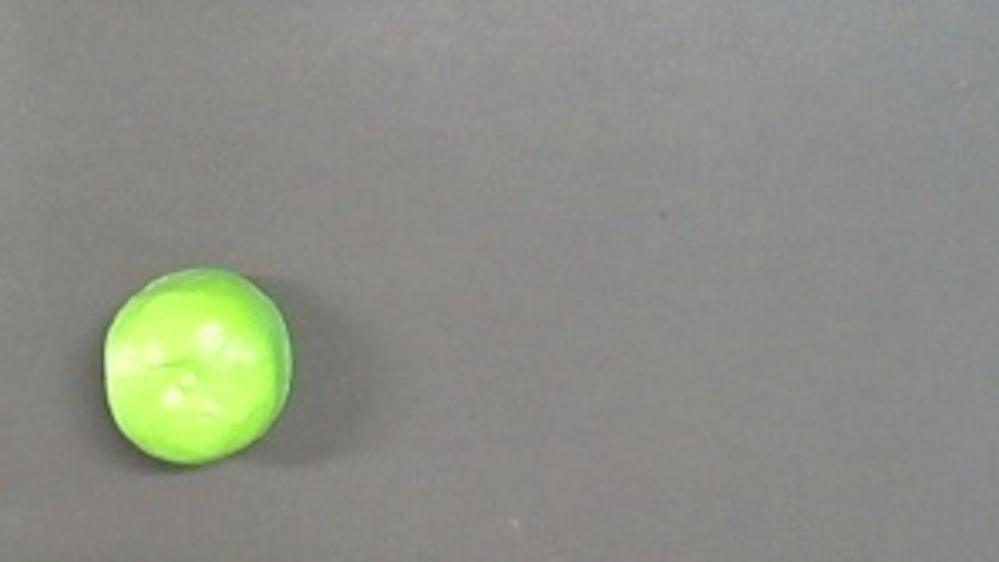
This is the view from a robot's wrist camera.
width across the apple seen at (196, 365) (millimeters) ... 74
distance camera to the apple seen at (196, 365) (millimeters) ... 496
